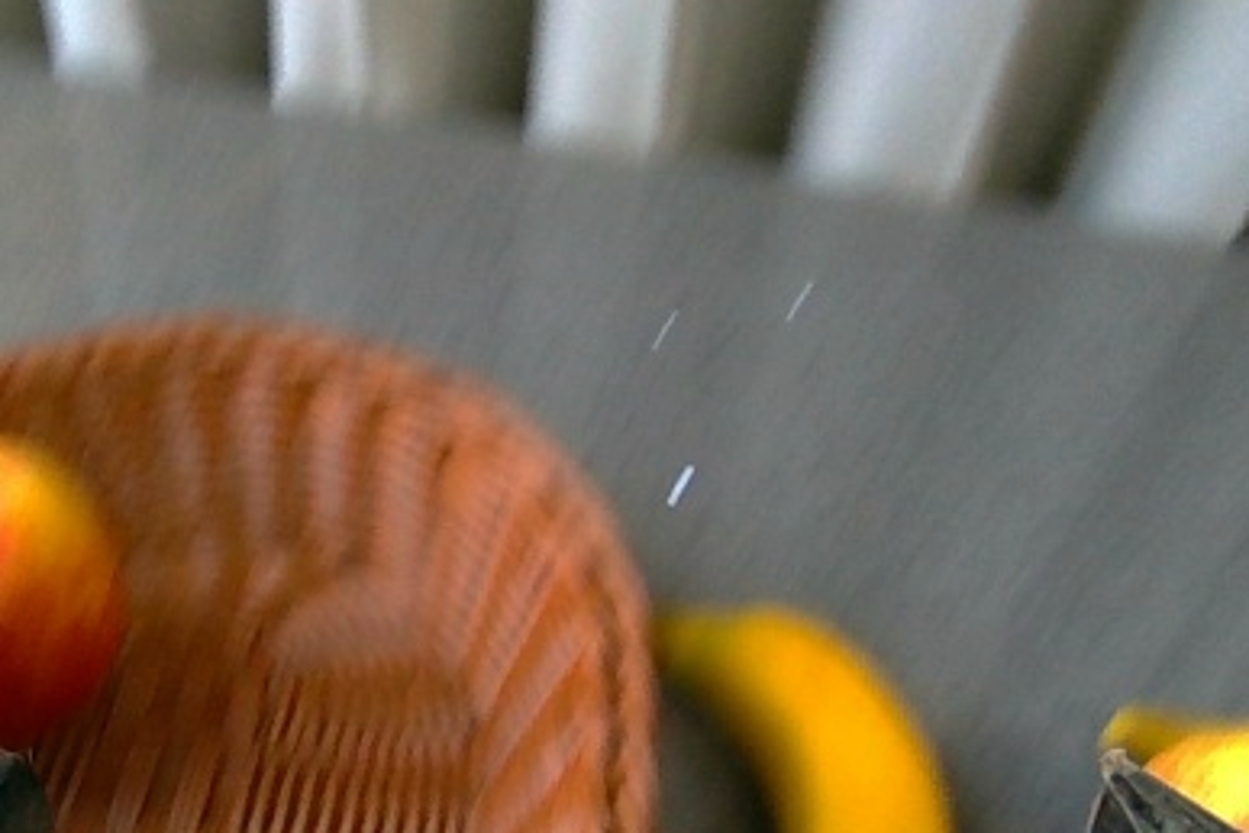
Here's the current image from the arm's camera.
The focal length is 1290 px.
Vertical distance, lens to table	0.30 m.
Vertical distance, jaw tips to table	0.21 m.
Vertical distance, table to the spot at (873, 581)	0.00 m.
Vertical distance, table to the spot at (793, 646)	0.03 m.
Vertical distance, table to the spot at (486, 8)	0.04 m.
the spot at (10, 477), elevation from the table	0.09 m.
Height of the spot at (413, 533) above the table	0.03 m.
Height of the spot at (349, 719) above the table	0.02 m.
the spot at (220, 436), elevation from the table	0.05 m.
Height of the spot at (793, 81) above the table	0.02 m.
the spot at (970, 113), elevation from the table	0.04 m.
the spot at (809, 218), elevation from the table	0.00 m.
